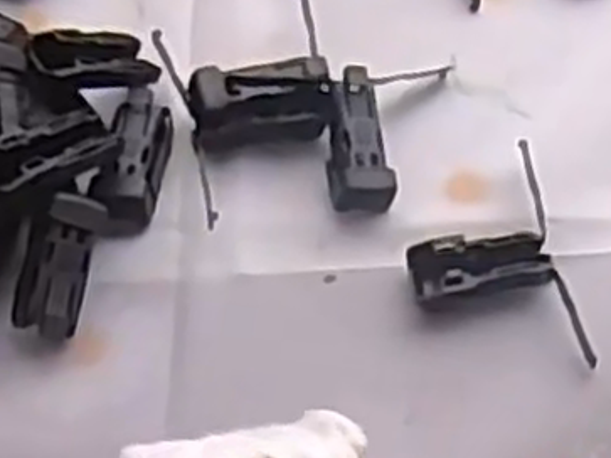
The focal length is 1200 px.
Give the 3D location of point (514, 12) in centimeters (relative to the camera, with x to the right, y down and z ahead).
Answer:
(8.0, -8.3, 45.9)

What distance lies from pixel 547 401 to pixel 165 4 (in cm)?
21.4

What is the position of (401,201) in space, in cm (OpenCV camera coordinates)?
(3.3, -1.0, 41.8)

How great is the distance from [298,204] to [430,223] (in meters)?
0.046

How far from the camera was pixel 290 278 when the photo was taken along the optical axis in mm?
404

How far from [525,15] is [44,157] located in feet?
0.620

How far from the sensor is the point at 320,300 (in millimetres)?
402

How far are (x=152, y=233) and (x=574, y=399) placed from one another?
0.154 meters

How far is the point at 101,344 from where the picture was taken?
0.397 metres

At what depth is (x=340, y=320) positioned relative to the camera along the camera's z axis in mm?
399

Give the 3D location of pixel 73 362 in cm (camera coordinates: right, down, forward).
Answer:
(-7.5, 4.3, 39.4)

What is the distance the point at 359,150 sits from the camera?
409 millimetres

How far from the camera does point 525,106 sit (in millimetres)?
434

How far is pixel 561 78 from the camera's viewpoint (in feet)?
1.445

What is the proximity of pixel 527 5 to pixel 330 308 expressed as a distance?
148 millimetres

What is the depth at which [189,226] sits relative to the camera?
1.378 feet

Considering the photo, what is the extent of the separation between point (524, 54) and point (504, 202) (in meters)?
0.067

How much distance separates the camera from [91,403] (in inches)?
15.15
